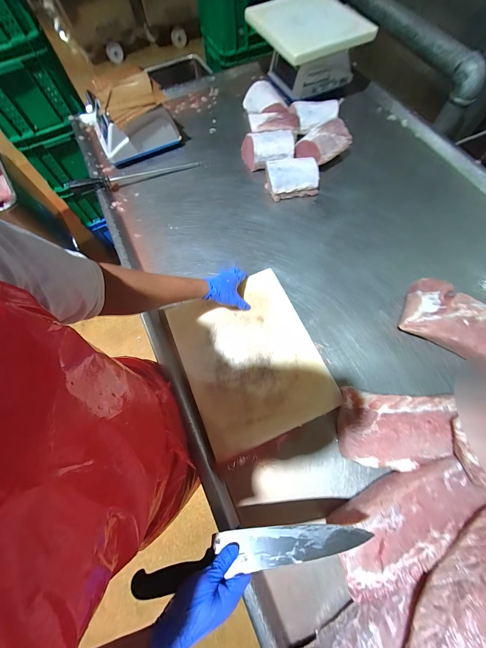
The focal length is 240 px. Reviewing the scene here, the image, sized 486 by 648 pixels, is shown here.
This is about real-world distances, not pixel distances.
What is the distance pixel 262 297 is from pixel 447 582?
0.590 metres

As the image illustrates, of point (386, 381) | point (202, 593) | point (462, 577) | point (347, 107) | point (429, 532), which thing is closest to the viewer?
point (202, 593)

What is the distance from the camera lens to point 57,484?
0.145 meters

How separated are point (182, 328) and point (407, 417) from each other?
52.6 centimetres

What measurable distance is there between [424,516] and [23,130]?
1908mm

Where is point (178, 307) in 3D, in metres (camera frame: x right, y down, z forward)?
(-0.166, -0.043, 0.620)

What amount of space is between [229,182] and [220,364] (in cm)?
60.6

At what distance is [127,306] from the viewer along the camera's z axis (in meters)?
0.439

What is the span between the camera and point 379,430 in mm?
471

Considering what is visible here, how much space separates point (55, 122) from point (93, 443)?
1598 millimetres

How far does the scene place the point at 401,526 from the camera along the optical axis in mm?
406

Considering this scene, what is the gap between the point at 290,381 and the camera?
543 millimetres

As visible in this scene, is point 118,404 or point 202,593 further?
point 202,593

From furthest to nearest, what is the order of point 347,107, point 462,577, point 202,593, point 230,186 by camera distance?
point 347,107, point 230,186, point 462,577, point 202,593

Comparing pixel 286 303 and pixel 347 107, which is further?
pixel 347 107

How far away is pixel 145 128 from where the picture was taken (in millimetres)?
777

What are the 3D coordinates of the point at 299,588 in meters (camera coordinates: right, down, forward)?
(0.106, 0.499, 0.451)

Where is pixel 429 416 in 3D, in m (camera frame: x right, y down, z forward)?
(0.370, 0.184, 0.474)

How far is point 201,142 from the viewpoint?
34.82 inches

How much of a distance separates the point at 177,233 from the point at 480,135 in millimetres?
1505

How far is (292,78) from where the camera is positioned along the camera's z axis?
0.872 metres

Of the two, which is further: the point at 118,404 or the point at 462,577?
the point at 462,577

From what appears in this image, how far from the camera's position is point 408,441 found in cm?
46.2
